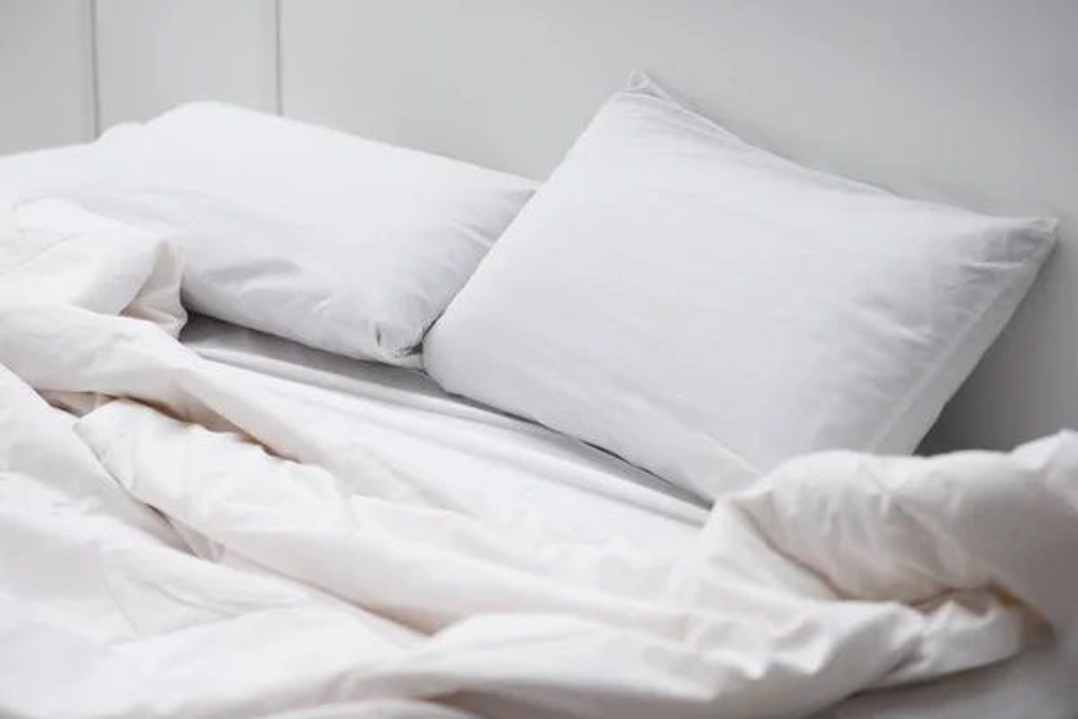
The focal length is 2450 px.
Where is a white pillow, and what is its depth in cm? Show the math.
Location: (726, 302)
Edge pixels: (457, 302), (1017, 302)
Apparent span = 1017 - 457 = 560 px
True span ~ 58.0 cm
Depth = focal length * true span / apparent span = 2450 * 58.0 / 560 = 253.8 cm
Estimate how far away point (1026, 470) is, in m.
2.020
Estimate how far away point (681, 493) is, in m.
2.528
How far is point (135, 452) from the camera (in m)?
2.383
